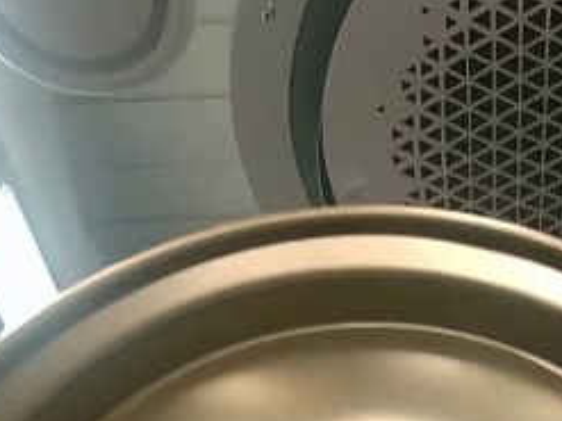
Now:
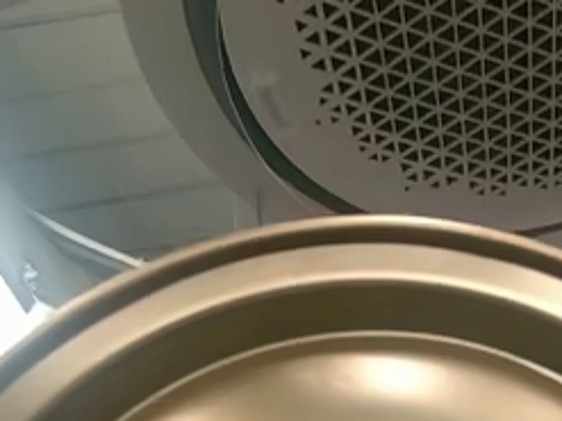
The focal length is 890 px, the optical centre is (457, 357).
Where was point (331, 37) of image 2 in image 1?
[423, 147]
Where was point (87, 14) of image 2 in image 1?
[199, 96]
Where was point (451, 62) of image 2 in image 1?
[535, 182]
